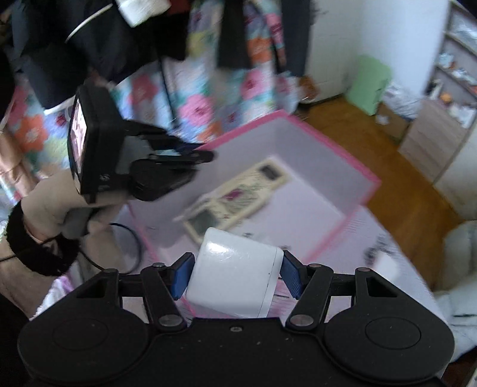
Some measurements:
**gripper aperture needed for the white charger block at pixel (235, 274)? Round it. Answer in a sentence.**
From the image, the width of the white charger block at pixel (235, 274) is estimated at 5 centimetres.

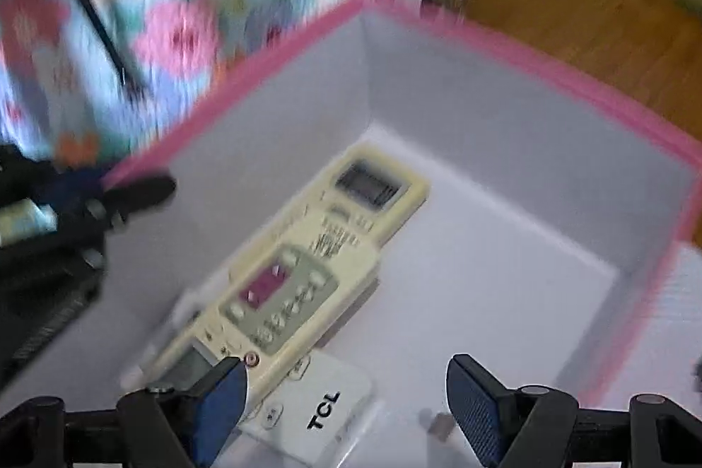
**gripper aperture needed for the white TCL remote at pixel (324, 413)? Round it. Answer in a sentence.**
From the image, the width of the white TCL remote at pixel (324, 413) is estimated at 4 centimetres.

